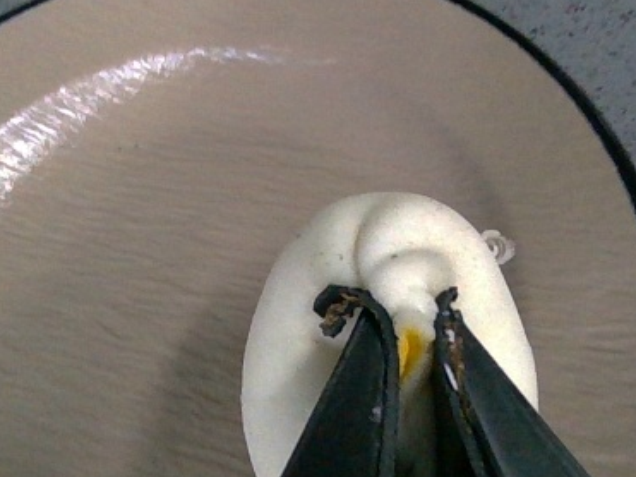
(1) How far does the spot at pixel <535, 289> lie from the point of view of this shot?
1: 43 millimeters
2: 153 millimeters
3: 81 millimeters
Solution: 2: 153 millimeters
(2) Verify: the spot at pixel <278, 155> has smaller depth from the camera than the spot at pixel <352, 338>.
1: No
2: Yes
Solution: 1: No
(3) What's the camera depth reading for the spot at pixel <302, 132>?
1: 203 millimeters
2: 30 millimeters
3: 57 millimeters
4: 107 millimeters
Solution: 1: 203 millimeters
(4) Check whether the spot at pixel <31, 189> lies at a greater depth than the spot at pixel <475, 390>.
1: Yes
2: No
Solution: 1: Yes
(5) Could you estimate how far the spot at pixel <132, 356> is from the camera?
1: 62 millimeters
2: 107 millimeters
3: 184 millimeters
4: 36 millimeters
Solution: 3: 184 millimeters
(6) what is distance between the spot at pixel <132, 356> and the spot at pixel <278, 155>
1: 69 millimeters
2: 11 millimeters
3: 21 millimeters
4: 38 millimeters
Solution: 1: 69 millimeters
